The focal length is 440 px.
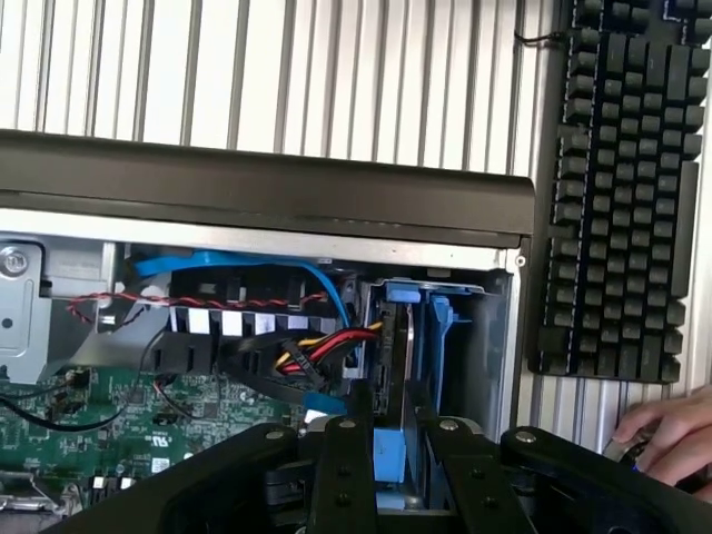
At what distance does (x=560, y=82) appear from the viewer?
0.38 metres

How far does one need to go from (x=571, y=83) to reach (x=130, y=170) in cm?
34.4

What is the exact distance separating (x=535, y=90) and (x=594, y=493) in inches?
15.40

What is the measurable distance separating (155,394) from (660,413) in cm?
42.6

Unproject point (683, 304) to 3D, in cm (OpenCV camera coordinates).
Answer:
(27.6, 2.7, 36.4)

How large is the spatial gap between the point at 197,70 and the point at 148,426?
30.2 cm

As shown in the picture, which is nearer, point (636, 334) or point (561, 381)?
point (636, 334)

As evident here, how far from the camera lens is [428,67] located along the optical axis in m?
0.39

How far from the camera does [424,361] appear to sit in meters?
0.26

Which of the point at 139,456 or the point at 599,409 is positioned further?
the point at 599,409

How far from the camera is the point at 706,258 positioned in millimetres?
395

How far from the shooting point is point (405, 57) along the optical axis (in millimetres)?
390

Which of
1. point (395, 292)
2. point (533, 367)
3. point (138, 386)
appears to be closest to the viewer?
point (395, 292)

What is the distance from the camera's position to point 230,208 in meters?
0.20

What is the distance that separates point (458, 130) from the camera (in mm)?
393

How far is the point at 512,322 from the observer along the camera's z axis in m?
0.21

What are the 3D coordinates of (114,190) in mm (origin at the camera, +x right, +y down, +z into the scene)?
(-110, -37, 198)
